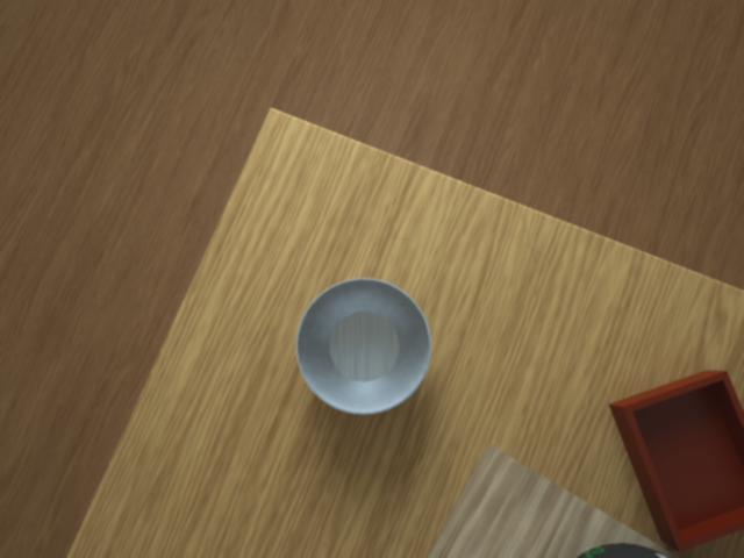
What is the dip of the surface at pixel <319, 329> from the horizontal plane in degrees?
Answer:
55
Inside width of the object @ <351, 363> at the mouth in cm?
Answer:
8.9
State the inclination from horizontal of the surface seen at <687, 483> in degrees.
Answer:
0
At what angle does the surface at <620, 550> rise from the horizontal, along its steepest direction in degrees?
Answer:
87
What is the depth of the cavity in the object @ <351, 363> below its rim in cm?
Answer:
3.7
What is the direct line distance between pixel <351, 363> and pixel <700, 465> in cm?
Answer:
26.0
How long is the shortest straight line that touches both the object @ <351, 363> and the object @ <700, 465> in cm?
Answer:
13.9
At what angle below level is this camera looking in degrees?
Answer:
82
